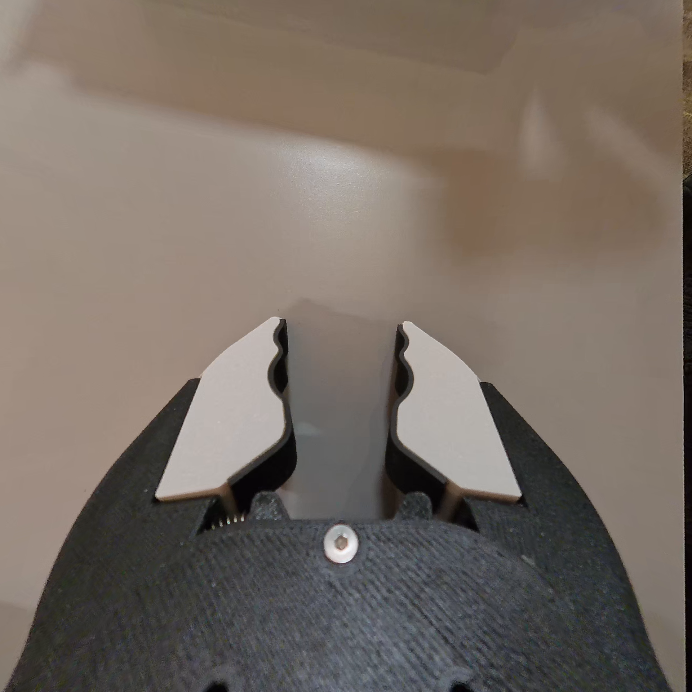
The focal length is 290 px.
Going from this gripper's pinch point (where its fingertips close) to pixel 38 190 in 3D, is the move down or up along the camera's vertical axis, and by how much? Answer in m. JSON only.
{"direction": "up", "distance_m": 0.070}

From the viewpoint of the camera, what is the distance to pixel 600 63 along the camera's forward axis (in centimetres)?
18.6

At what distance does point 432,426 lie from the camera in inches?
3.00

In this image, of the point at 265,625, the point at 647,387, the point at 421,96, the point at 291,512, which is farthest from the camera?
the point at 421,96

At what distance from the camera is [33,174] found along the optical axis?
0.150 m

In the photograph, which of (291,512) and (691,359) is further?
(691,359)

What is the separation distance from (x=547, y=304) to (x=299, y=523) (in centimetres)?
16.5

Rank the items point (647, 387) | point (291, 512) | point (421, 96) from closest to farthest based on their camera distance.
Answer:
point (291, 512) < point (647, 387) < point (421, 96)

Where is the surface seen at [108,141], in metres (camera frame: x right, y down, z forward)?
(-0.127, -0.110, 0.155)

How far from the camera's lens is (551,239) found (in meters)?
0.162

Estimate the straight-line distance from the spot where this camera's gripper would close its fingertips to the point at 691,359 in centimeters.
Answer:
19.8

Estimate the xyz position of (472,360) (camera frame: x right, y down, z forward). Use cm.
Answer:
(6.5, 0.7, 14.8)

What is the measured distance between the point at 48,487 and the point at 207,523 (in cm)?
12.6

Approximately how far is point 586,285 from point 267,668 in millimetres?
201

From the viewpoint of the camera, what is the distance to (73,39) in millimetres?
164

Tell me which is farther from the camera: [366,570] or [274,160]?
[274,160]

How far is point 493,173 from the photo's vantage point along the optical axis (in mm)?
168

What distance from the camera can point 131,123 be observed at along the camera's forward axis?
0.158 metres

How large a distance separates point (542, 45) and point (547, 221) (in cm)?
12.3

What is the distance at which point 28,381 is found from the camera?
13.3 cm

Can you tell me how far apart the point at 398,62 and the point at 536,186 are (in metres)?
0.112

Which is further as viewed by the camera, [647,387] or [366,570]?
[647,387]

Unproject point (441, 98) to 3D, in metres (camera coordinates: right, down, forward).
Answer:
(0.057, -0.148, 0.174)

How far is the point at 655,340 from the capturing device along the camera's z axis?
0.156m

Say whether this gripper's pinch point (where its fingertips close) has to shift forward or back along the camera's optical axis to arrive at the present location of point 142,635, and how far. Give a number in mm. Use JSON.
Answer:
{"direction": "back", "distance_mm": 104}

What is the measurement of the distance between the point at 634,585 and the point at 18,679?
21.1 centimetres

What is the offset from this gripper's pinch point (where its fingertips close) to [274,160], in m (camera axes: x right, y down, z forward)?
(-0.038, -0.093, 0.016)
